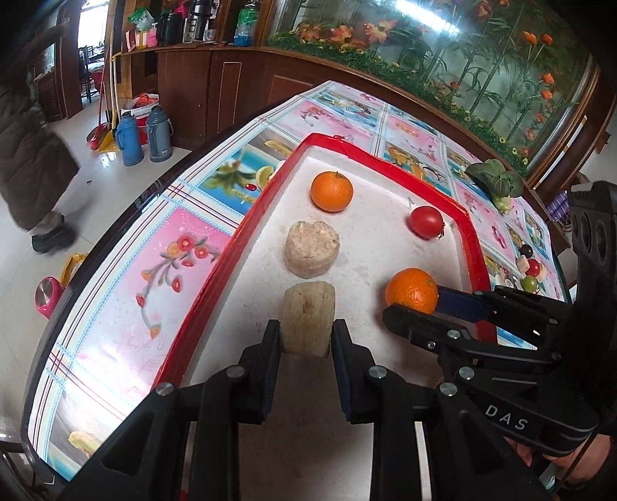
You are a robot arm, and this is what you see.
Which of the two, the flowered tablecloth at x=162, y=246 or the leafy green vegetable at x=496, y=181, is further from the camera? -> leafy green vegetable
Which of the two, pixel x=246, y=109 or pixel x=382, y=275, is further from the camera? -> pixel x=246, y=109
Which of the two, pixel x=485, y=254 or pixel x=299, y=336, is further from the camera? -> pixel x=485, y=254
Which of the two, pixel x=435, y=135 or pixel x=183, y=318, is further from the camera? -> pixel x=435, y=135
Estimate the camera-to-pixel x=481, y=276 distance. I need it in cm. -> 17.8
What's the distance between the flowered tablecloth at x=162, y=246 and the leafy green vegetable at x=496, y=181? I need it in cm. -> 53.3
